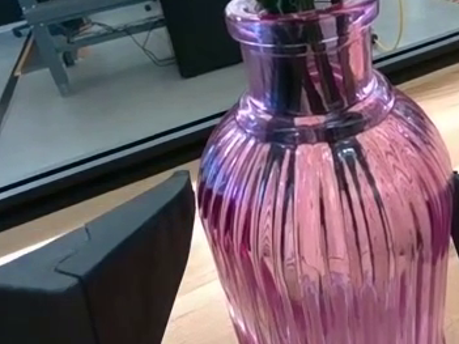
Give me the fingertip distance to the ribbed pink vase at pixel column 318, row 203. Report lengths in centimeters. Approximately 2.4 cm
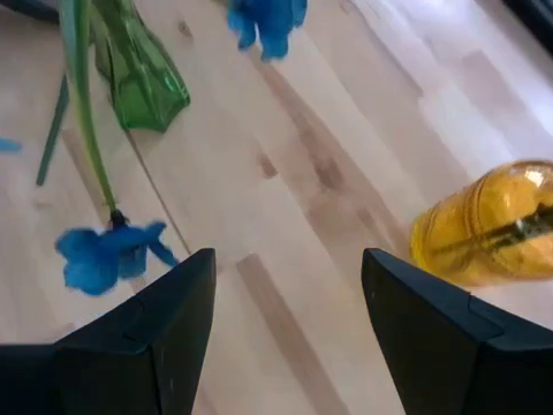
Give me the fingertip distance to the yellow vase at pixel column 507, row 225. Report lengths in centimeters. Approximately 14.4 cm
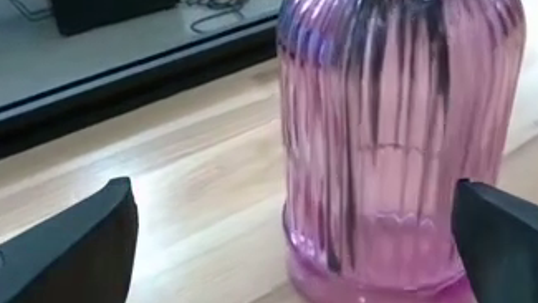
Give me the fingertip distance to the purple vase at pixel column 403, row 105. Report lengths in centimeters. Approximately 4.0 cm
